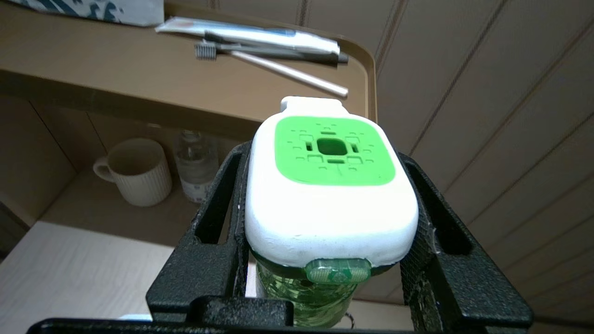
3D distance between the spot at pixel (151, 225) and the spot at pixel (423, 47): 53.1 centimeters
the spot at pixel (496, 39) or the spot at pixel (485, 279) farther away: The spot at pixel (496, 39)
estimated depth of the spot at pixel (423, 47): 40.3 centimeters
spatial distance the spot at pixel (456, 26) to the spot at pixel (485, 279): 40.4 centimeters
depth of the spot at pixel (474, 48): 39.8 centimeters
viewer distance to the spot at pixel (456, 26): 37.7 centimeters
